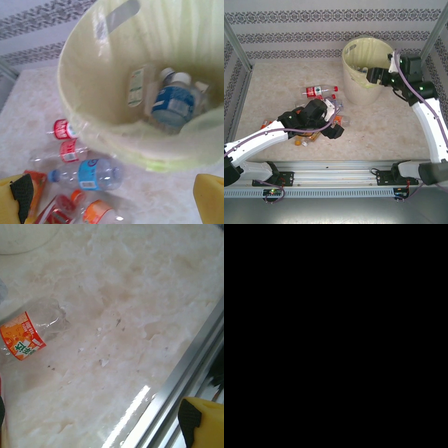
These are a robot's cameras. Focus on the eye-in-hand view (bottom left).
- fingertips to the orange-label bottle at x=22, y=340 along approach axis: 13.6cm
- the orange-label bottle at x=22, y=340 left/right from fingers: left: 8.7cm
